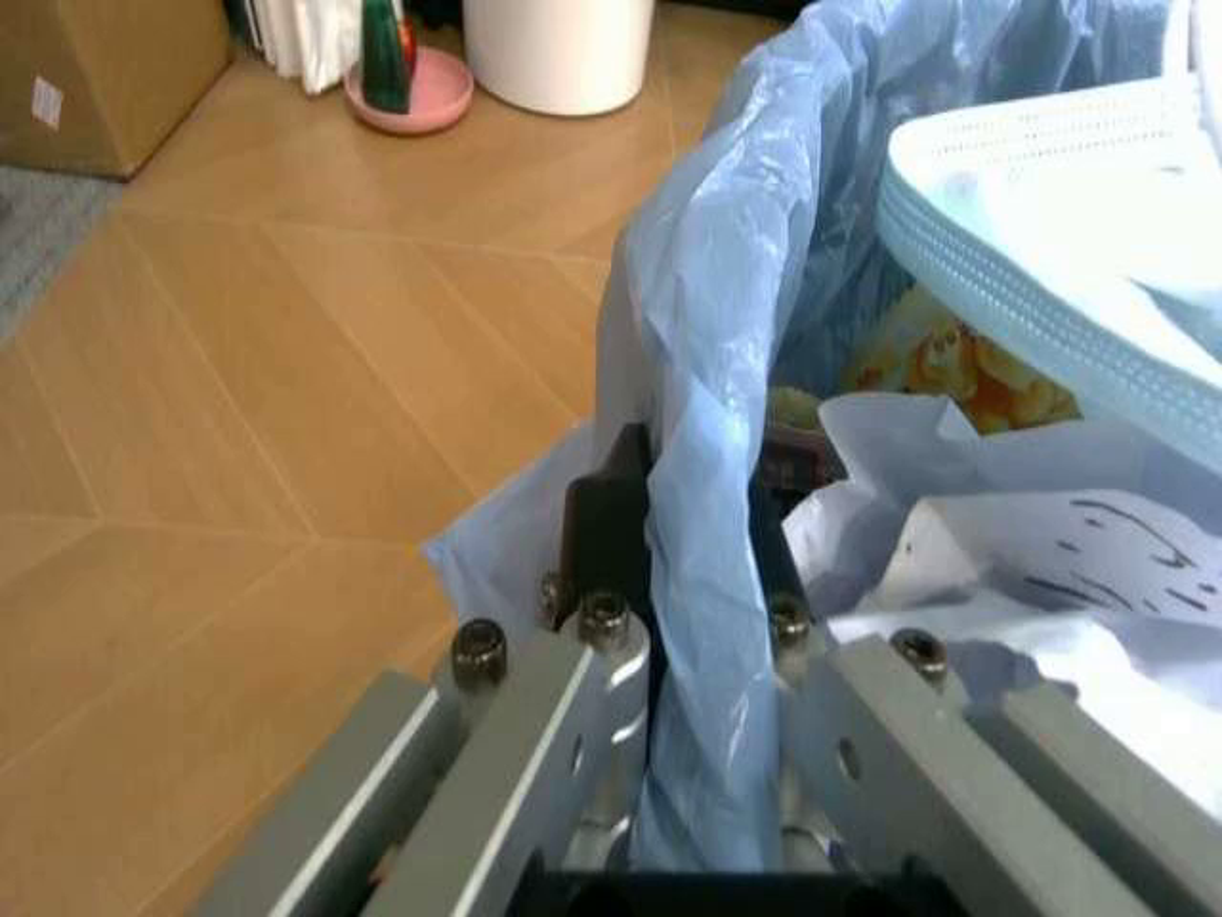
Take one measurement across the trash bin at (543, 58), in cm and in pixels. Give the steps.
Real size ≈ 32.0 cm
Edges: (466, 58), (646, 58)
Size in pixels = 646 - 466 = 180 px
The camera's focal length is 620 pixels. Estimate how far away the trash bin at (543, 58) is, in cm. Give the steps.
Distance from the camera = focal length × real size / size in pixels = 620 × 32.0 / 180 = 110.2 cm
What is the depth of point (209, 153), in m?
0.905
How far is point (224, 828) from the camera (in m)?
0.460
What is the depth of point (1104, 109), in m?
0.121
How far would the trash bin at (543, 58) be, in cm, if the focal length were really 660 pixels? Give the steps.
Distance from the camera = focal length × real size / size in pixels = 660 × 32.0 / 180 = 117.3 cm
